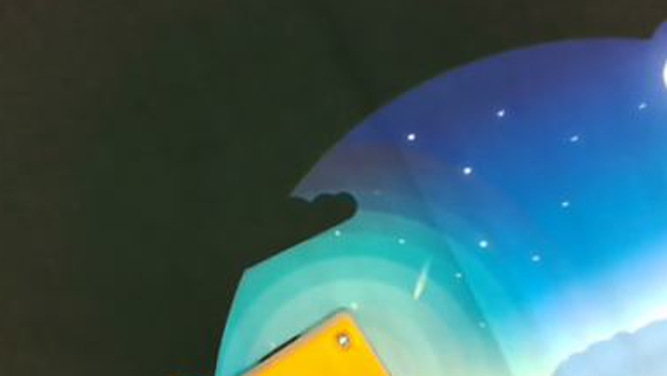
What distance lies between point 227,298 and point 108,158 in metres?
0.084

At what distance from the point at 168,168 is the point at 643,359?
23.1cm

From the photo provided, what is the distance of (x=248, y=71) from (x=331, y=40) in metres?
0.040

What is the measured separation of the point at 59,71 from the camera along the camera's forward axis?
1.171ft

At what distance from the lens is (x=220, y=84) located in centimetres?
35.7

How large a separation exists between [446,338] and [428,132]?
0.094m

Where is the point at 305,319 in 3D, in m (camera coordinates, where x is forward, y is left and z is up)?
(0.354, 0.013, -0.060)

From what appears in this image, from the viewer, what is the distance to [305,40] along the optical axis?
14.10 inches

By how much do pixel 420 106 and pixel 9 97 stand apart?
18.6 centimetres

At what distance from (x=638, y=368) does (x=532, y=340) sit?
49 millimetres

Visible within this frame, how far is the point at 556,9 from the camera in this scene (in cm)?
35.9

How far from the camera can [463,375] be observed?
35.3 centimetres

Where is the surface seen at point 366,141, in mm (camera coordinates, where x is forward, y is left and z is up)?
(356, -15, 21)

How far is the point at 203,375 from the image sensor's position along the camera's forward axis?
0.352 m

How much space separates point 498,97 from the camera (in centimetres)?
35.7

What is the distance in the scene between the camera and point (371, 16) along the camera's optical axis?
0.359 meters

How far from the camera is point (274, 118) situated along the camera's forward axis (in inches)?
14.05

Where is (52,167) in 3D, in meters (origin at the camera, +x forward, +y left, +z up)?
(0.355, 0.128, 0.009)
